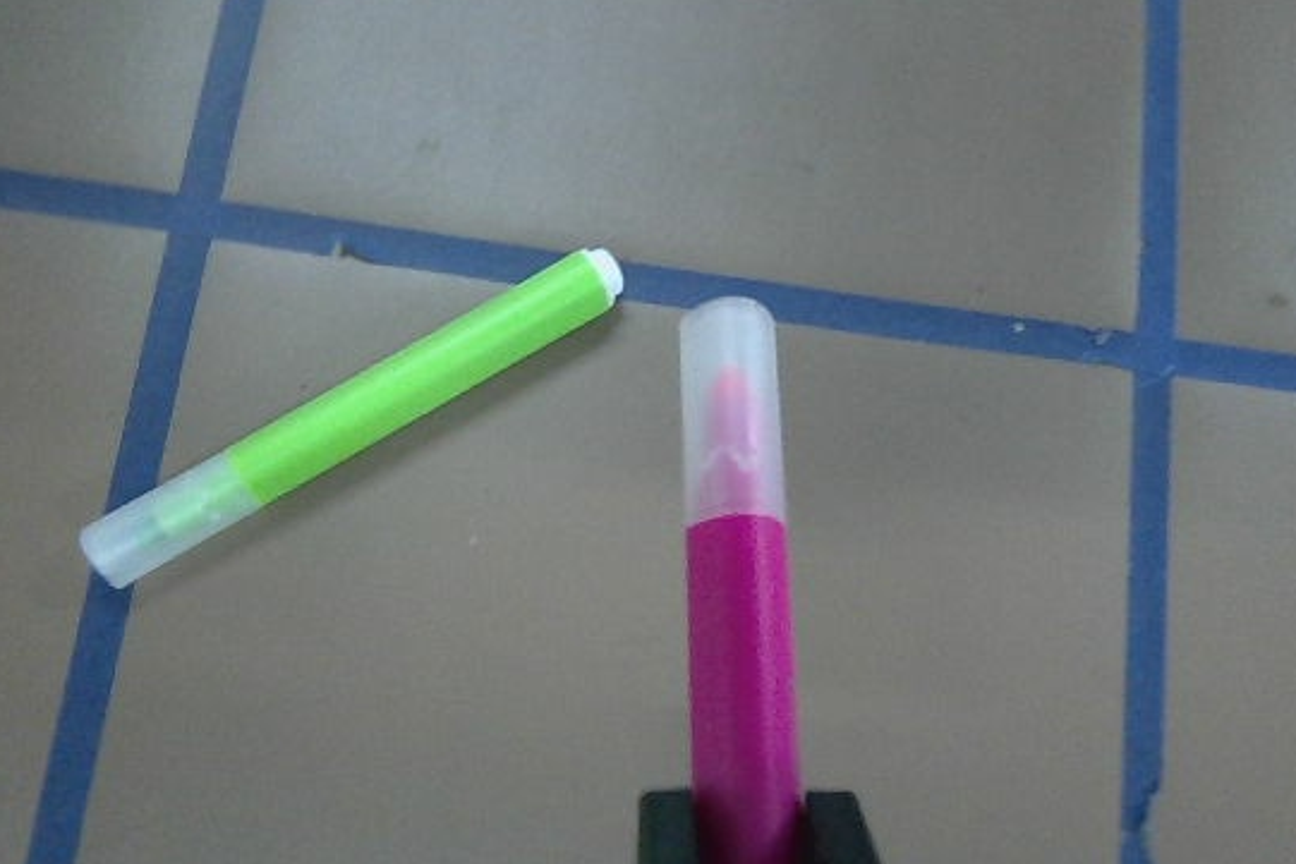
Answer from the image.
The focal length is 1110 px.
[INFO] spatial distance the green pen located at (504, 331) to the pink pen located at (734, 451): 11cm
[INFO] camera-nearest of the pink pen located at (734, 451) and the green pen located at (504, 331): the pink pen
